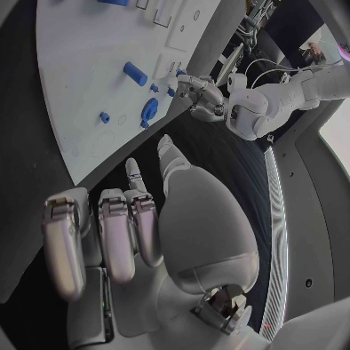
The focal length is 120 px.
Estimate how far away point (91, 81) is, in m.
0.117
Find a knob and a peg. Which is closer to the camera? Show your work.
Knob: pixel (149, 109), depth: about 30.7 cm
Peg: pixel (135, 73), depth: about 14.3 cm
Comparison: 14.3 < 30.7
Closer: peg
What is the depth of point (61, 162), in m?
0.163
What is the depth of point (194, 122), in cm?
130.0
